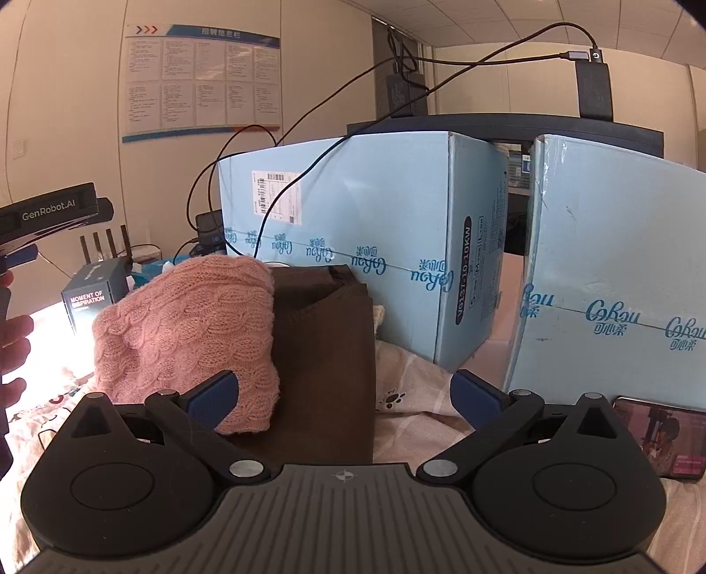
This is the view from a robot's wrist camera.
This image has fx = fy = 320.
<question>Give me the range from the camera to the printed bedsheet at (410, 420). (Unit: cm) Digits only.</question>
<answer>27.5</answer>
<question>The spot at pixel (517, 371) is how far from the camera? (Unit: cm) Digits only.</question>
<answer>27.4</answer>
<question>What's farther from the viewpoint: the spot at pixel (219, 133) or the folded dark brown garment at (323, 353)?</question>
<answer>spot at pixel (219, 133)</answer>
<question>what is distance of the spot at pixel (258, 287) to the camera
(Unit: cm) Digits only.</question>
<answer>28.1</answer>
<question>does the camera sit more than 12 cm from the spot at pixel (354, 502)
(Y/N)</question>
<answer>N</answer>
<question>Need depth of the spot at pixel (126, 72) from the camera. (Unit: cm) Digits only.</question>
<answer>126.0</answer>
